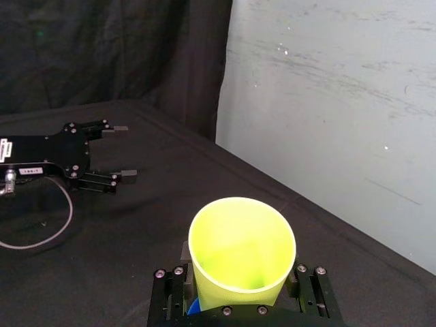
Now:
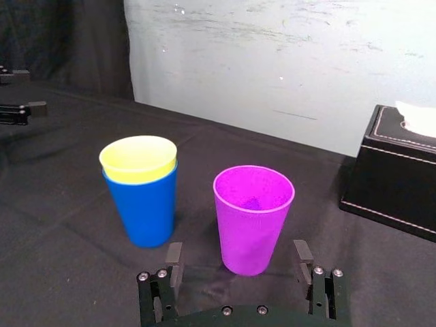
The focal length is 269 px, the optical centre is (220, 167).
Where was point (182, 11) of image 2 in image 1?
[286, 52]
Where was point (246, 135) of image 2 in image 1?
[339, 229]
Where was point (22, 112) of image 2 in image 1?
[113, 184]
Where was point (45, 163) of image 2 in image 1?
[124, 221]
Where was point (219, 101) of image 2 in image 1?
[303, 151]
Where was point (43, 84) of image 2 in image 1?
[136, 105]
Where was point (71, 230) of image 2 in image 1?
out of view
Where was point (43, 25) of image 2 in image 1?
[148, 50]
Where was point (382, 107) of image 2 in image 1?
out of view
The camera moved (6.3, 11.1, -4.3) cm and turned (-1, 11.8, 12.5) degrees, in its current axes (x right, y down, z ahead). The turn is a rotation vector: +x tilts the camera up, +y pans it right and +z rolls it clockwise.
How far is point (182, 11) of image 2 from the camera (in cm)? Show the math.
Match in image 1: (286, 52)
Lens distortion: small
Without the rotation = (286, 52) rotated by (1, -11.8, -12.5) degrees = (204, 43)
Shift in y = 43 - 11 = 32 px
Pixels from centre = 43 - 167 = -124 px
Depth = (focal length × move down - pixels from centre × move ahead) / shift = (269 × 11.1 - (-124) × (-4.3)) / 32 = (2985.9 - 533.2) / 32 = 2452.7 / 32 = 76.6 cm
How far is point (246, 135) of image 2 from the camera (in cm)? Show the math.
Match in image 1: (339, 229)
Lens distortion: small
Without the rotation = (339, 229) rotated by (1, -11.8, -12.5) degrees = (287, 201)
Shift in y = 201 - 135 = 66 px
Pixels from centre = 201 - 167 = 34 px
Depth = (focal length × move down - pixels from centre × move ahead) / shift = (269 × 11.1 - 34 × (-4.3)) / 66 = (2985.9 - (-146.2)) / 66 = 3132.1 / 66 = 47.5 cm
